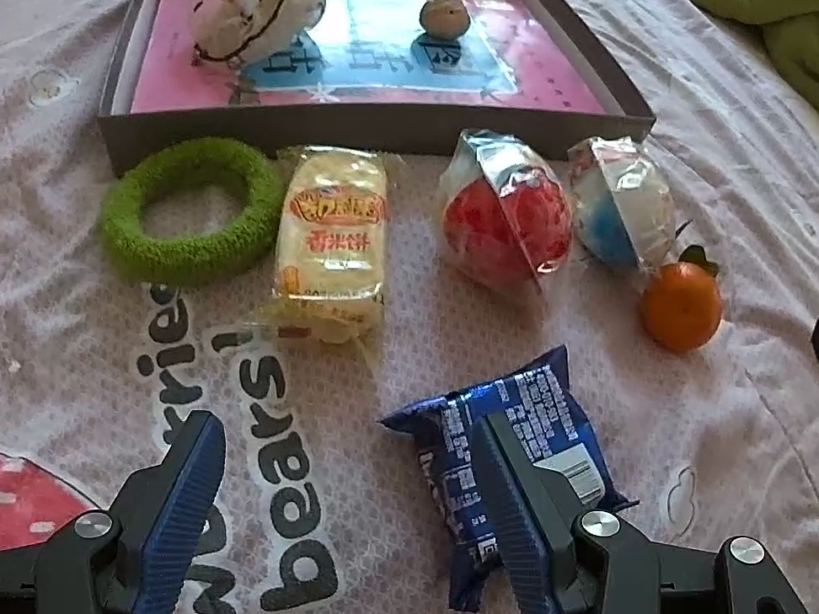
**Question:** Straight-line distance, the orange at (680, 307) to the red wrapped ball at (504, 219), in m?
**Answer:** 0.097 m

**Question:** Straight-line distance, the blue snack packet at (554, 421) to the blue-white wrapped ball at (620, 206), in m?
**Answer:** 0.097 m

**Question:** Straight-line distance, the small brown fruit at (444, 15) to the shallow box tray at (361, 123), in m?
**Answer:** 0.132 m

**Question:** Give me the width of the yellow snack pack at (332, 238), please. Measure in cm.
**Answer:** 3.8 cm

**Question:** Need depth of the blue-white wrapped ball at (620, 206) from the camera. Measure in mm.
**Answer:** 191 mm

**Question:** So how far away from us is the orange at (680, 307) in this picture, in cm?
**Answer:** 18.8 cm

